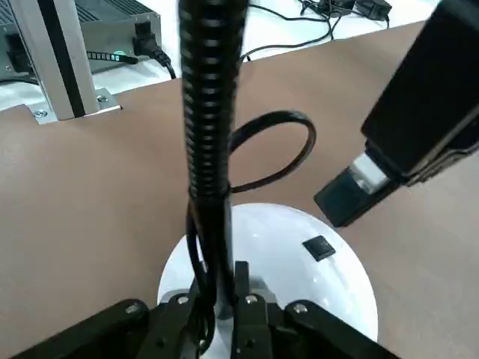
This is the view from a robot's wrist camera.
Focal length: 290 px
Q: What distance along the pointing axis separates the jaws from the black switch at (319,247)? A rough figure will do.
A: 50 mm.
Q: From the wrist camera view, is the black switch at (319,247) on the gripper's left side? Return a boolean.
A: False
